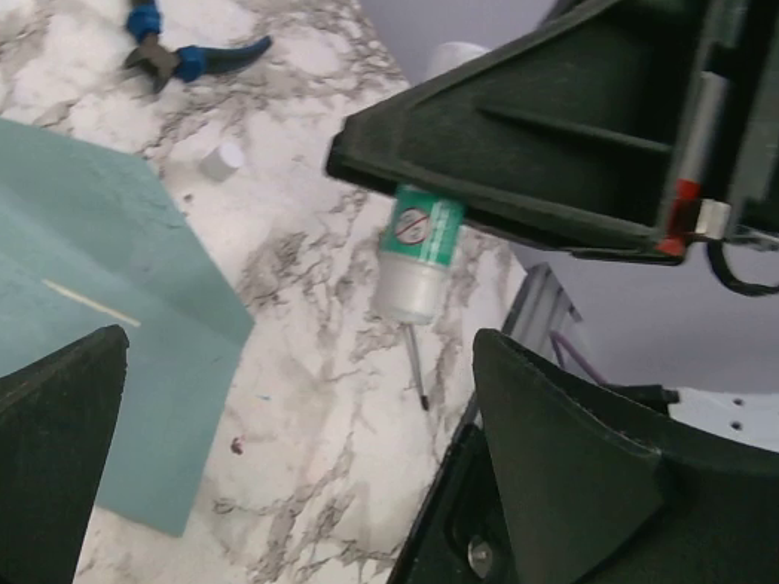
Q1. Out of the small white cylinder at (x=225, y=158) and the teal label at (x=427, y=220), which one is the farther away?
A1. The small white cylinder is farther.

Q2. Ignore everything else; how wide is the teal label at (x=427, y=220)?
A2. 17 mm

